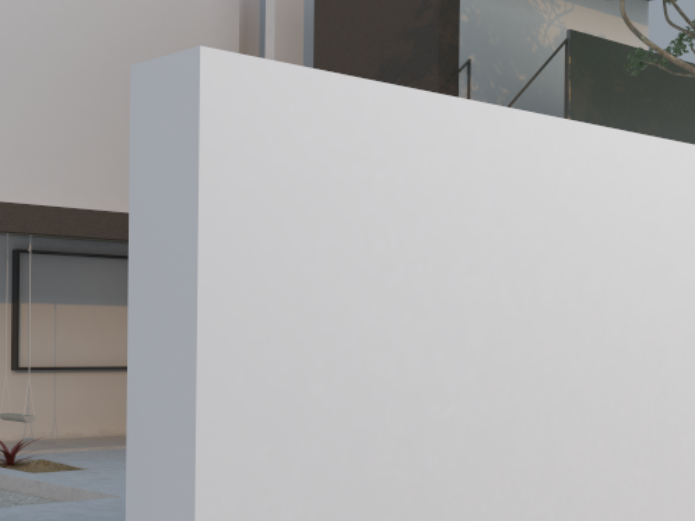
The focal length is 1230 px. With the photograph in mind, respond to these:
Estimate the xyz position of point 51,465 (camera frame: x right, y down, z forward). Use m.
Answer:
(-2.36, 1.64, 9.61)

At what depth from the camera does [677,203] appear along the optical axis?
7.53 meters

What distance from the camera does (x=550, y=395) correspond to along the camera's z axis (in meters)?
6.61

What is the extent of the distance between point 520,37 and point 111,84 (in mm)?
4467

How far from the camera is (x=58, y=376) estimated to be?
13.2 meters

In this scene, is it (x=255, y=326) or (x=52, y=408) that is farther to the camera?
(x=52, y=408)

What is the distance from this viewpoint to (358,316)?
5.61 metres

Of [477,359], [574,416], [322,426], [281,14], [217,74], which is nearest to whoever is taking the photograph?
[217,74]

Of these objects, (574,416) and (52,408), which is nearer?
(574,416)

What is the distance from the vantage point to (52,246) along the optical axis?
13.2 metres

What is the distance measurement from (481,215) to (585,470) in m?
1.59

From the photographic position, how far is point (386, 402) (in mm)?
5721

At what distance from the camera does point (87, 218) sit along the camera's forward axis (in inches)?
442

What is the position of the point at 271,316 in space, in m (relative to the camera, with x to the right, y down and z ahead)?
(-0.32, 0.24, 5.24)

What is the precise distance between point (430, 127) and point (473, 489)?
178cm

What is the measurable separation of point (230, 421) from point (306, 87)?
1.49 metres

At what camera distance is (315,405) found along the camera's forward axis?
5399mm

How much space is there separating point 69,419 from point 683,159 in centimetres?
788

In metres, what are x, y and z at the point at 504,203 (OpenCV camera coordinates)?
(0.78, -0.28, 6.38)

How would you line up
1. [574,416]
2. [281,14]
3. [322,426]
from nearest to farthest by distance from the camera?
[322,426], [574,416], [281,14]

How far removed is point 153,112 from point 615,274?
3.03m

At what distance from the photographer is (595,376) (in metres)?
6.90

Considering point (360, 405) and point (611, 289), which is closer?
point (360, 405)
